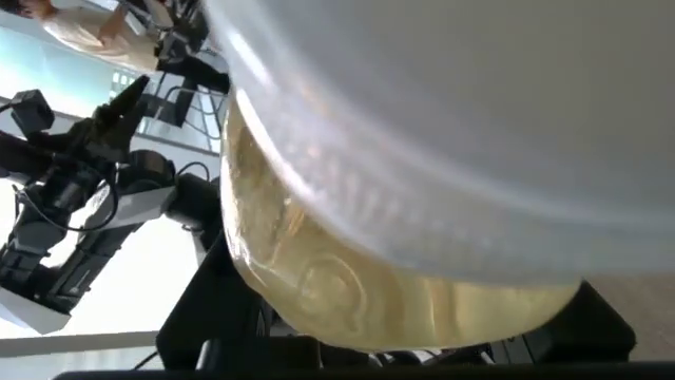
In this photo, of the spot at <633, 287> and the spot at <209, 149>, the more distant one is the spot at <209, 149>.
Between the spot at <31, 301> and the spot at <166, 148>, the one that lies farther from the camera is the spot at <166, 148>.
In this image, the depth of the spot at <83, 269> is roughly 59.3cm.
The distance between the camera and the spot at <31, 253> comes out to 53.8cm.
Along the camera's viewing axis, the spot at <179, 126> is 286.0cm out.
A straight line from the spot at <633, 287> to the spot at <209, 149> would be 297.4cm long.
